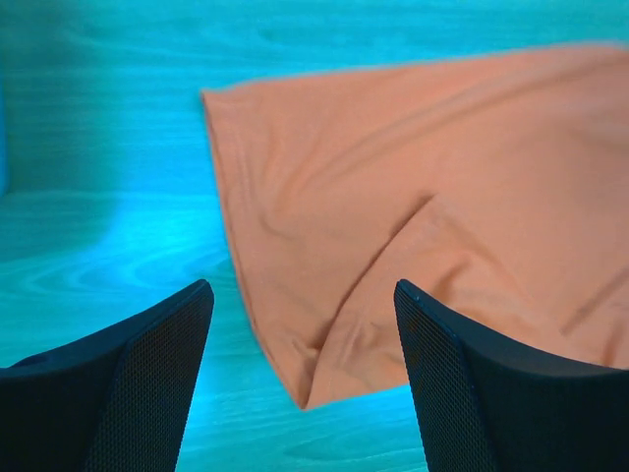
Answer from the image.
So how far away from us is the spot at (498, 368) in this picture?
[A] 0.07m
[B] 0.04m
[A] 0.07m

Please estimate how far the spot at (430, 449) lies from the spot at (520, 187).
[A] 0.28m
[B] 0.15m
[A] 0.28m

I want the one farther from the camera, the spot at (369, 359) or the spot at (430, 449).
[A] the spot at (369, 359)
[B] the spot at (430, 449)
[A] the spot at (369, 359)

